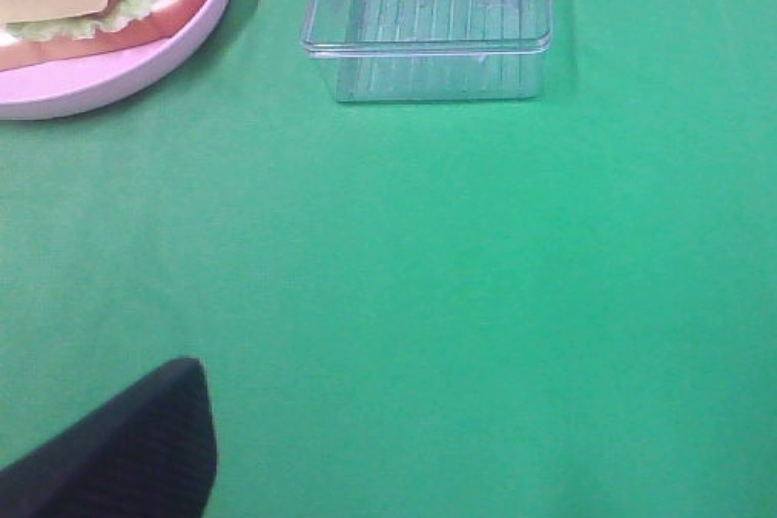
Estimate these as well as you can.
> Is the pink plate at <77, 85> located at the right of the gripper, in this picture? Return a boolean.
False
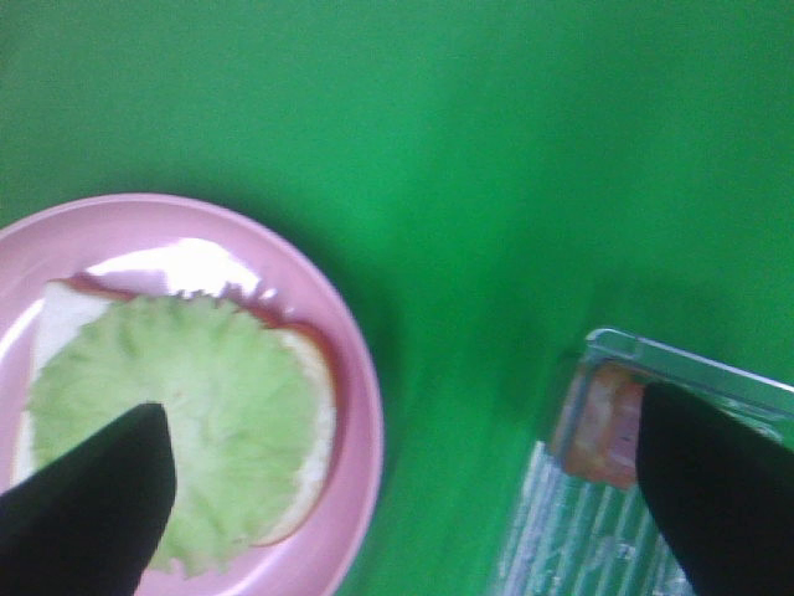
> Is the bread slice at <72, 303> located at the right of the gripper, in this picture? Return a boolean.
False
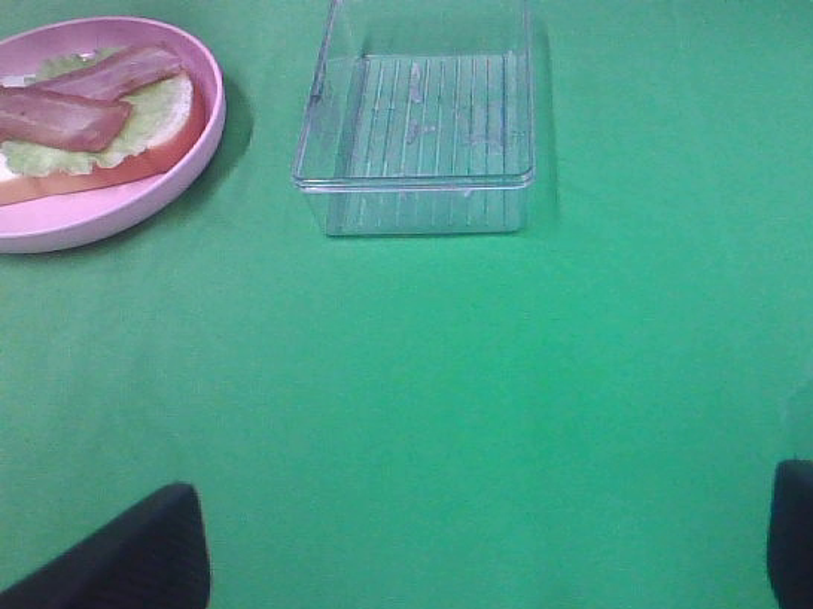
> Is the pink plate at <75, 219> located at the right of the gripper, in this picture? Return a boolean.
False
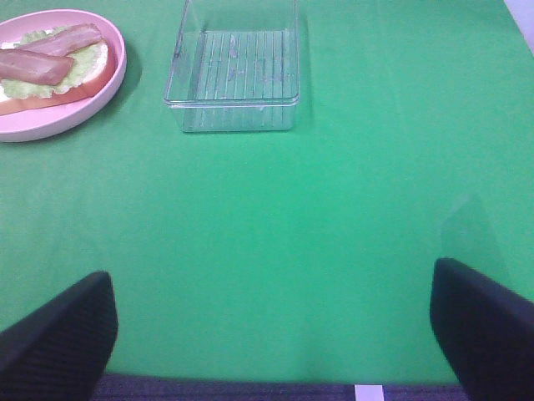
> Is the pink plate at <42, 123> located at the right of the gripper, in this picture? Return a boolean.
False
